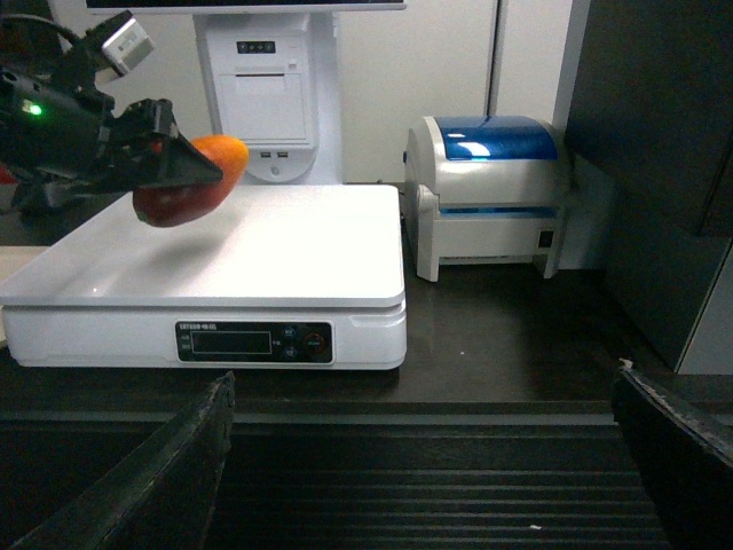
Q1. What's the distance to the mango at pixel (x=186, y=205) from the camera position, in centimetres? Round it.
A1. 38 cm from the camera.

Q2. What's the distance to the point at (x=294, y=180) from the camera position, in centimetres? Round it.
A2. 69 cm from the camera.

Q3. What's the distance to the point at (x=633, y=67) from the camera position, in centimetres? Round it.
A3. 38 cm from the camera.

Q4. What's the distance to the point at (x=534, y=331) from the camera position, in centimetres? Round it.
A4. 48 cm from the camera.

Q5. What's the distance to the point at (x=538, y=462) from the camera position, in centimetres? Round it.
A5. 42 cm from the camera.

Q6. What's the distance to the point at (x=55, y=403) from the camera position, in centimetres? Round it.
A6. 39 cm from the camera.

